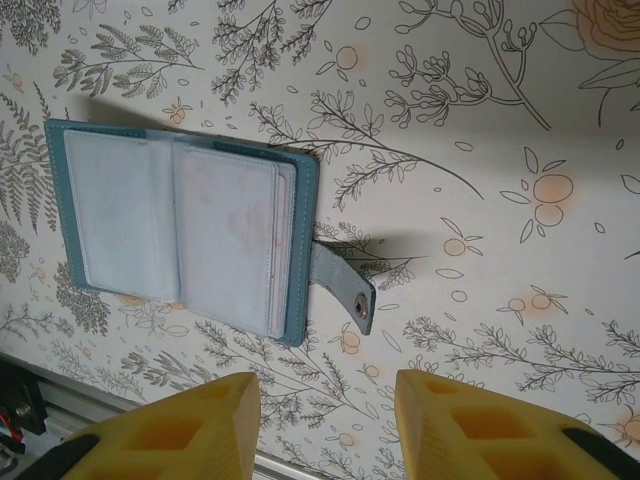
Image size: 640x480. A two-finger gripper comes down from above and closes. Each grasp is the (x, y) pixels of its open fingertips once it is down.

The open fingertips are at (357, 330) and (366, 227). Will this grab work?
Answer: Yes

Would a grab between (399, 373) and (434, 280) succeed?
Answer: No

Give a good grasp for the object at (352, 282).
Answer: [[350, 321], [354, 235]]

